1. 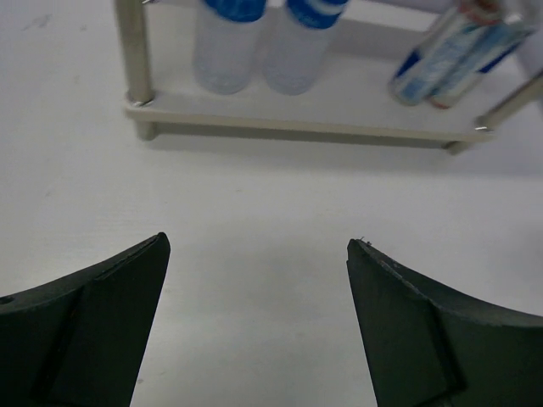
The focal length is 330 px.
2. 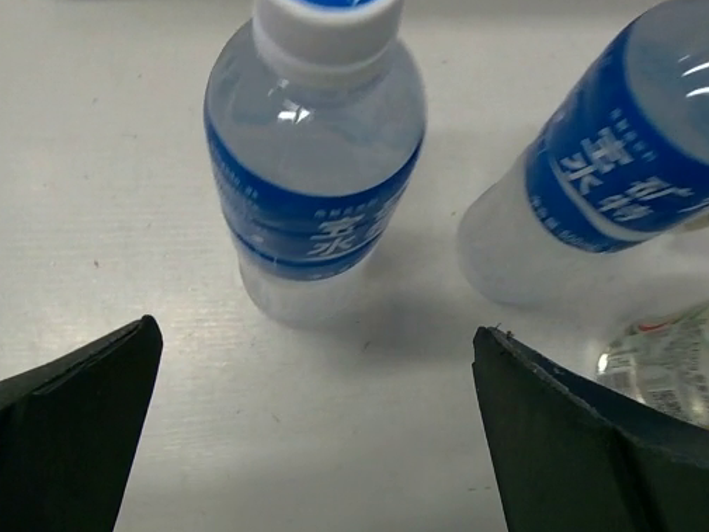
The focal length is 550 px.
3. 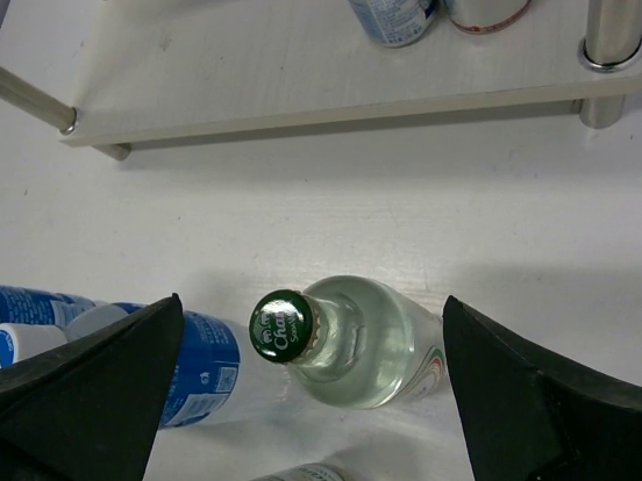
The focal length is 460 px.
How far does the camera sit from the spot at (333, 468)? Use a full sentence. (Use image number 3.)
The spot at (333, 468) is at a depth of 11.3 in.
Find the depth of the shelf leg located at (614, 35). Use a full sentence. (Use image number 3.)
The camera sees the shelf leg located at (614, 35) at a depth of 8.6 in.
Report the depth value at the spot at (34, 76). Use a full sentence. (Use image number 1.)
The spot at (34, 76) sits 15.7 in from the camera.
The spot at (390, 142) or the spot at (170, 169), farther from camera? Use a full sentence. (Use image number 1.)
Ranking the spot at (390, 142) and the spot at (170, 169) by depth, the farther comes out as the spot at (390, 142).
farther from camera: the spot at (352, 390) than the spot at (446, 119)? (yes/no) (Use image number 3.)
No
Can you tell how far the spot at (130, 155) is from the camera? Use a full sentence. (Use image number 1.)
The scene depth at the spot at (130, 155) is 15.3 in.
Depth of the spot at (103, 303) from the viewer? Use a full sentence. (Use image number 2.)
The spot at (103, 303) is at a depth of 11.0 in.
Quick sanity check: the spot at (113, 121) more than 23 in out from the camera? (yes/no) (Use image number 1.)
No
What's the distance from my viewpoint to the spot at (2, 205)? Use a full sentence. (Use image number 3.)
The distance from the camera to the spot at (2, 205) comes out to 23.6 in.
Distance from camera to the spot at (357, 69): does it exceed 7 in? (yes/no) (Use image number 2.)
No
